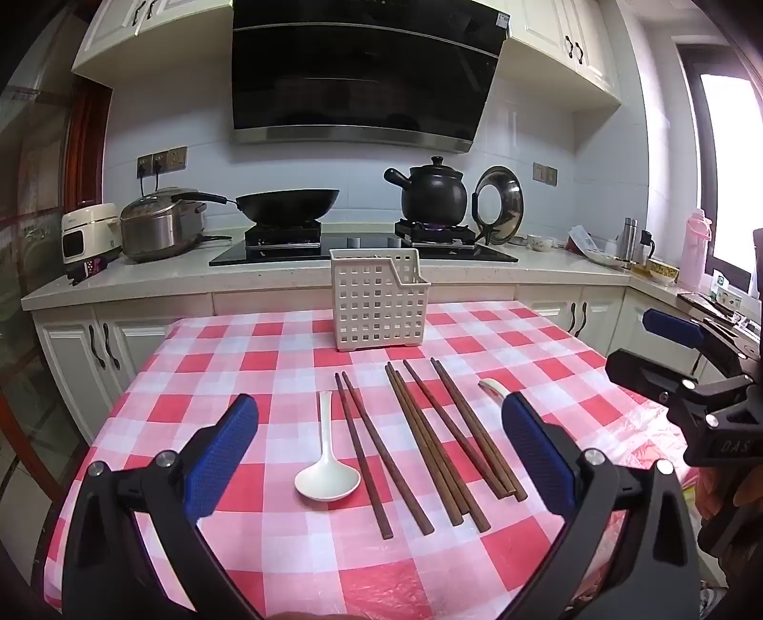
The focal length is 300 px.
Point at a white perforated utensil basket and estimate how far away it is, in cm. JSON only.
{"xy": [379, 298], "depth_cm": 43.5}
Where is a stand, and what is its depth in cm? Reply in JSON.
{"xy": [484, 232], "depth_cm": 105.7}
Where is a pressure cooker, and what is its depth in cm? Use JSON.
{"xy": [158, 227], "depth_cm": 64.6}
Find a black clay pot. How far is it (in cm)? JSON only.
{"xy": [432, 191], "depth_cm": 80.0}
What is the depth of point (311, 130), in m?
0.874
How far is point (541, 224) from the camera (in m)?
1.316
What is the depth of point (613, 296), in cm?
84.5
